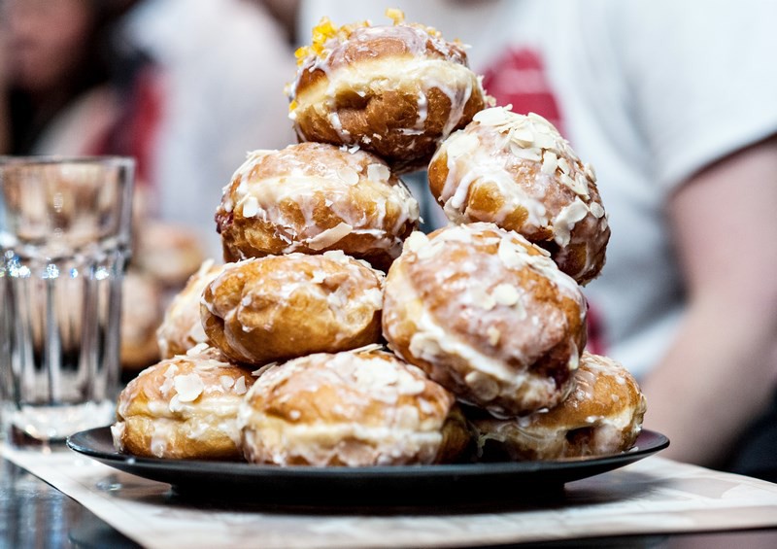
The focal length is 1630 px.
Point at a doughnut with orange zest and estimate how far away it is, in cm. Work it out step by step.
Pixel: (383, 89)
Endpoints: (291, 84), (488, 99)
Size in the image = √((488 - 291)² + (99 - 84)²) = 198 px
Actual size ≈ 9.0 cm
Distance = focal length · actual size / size in the image = 1630 · 9.0 / 198 = 74.1 cm
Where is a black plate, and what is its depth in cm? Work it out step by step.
Pixel: (358, 480)
Endpoints: (67, 441), (664, 446)
Size in the image = √((664 - 67)² + (446 - 441)²) = 597 px
Actual size ≈ 23.7 cm
Distance = focal length · actual size / size in the image = 1630 · 23.7 / 597 = 64.7 cm
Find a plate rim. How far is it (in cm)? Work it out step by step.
Pixel: (367, 469)
Endpoints: (66, 440), (668, 445)
Size in the image = √((668 - 66)² + (445 - 440)²) = 602 px
Actual size ≈ 23.9 cm
Distance = focal length · actual size / size in the image = 1630 · 23.9 / 602 = 64.7 cm
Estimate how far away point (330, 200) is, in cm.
72.2
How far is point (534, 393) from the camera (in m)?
0.668
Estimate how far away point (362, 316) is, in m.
0.696
